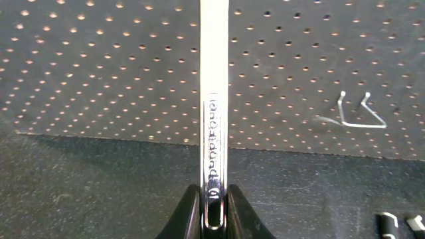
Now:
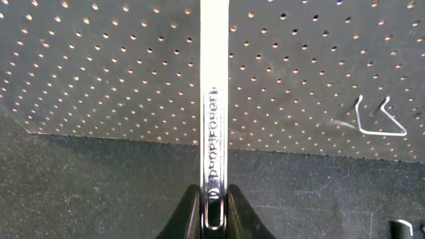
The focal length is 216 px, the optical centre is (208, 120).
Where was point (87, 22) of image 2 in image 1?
[83, 18]
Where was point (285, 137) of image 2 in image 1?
[274, 135]
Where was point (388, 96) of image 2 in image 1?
[367, 92]
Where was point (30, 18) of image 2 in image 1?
[25, 14]
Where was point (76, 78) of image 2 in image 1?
[70, 75]
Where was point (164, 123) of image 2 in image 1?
[156, 122]
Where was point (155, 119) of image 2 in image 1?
[147, 117]
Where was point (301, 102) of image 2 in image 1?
[287, 98]
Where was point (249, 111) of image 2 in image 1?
[238, 108]
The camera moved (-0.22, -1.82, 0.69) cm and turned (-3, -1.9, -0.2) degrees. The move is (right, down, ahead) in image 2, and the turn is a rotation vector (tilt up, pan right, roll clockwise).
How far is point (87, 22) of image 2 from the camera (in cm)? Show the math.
In image 1: (83, 18)
Lens distortion: small
Without the rotation = (83, 18) rotated by (3, 1.9, 0.2) degrees = (90, 5)
Shift in y = 5 - 22 = -17 px
Pixels from centre = 5 - 120 = -115 px
Depth = (focal length * move down - pixels from centre * move ahead) / shift = (216 * (-1.82) - (-115) * 0.69) / (-17) = (-393.12 - (-79.35)) / (-17) = -313.77 / (-17) = 18.5 cm
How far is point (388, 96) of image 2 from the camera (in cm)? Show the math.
In image 1: (367, 92)
Lens distortion: small
Without the rotation = (367, 92) rotated by (3, 1.9, 0.2) degrees = (380, 80)
Shift in y = 80 - 96 = -16 px
Pixels from centre = 80 - 120 = -40 px
Depth = (focal length * move down - pixels from centre * move ahead) / shift = (216 * (-1.82) - (-40) * 0.69) / (-16) = (-393.12 - (-27.6)) / (-16) = -365.52 / (-16) = 22.8 cm
